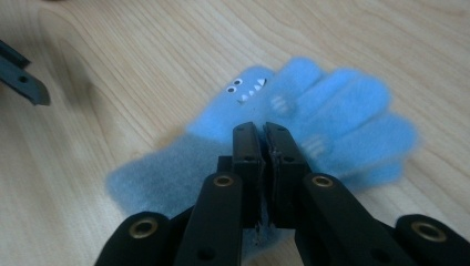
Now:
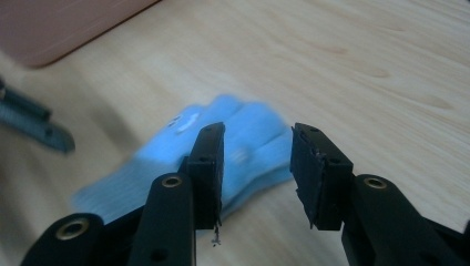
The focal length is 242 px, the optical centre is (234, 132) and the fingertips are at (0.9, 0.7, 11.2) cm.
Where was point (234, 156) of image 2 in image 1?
[308, 145]
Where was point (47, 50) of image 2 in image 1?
out of view
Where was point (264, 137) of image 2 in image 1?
[352, 123]
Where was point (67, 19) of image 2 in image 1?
out of view
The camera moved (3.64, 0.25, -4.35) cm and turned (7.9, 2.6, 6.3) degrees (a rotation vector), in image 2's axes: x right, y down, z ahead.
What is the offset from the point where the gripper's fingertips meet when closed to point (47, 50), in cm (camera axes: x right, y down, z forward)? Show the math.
Match in image 1: out of view, so can't triangulate
Depth ≈ 22.3 cm
Right of the camera ≈ -17.5 cm
Down from the camera ≈ -7.7 cm
From the fingertips = (right, down, depth) − fingertips = (-17.5, -7.7, 22.3) − (0.9, 0.7, 11.2) = (-18.4, -8.4, 11.1) cm
If I closed now, would that point be between the fingertips? no
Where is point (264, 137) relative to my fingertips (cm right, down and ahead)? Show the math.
Match in image 1: (352, 123)
Lens distortion: small
Corrected for the turn = (352, 123) rotated by (-7.9, -2.6, -6.3) degrees = (339, 144)
Shift in x = 339 − 264 = 75 px
Pixels from centre = 339 − 234 = 105 px
Depth = (focal length × move right − pixels from centre × move ahead) ÷ shift = (242 × 3.64 − 105 × (-4.35)) ÷ 75 = (880.88 − (-456.75)) ÷ 75 = 1337.63 ÷ 75 = 17.8 cm
Right of the camera = (x − centre x) × depth ÷ focal length = (264 − 234) × 17.8 ÷ 242 = 2.2 cm
Down from the camera = (y − centre y) × depth ÷ focal length = (137 − 132) × 17.8 ÷ 242 = 0.4 cm
From the fingertips = (right, down, depth) − fingertips = (2.2, 0.4, 17.8) − (0.9, 0.7, 11.2) = (1.3, -0.3, 6.6) cm
If I closed now, would that point be between the fingertips? no
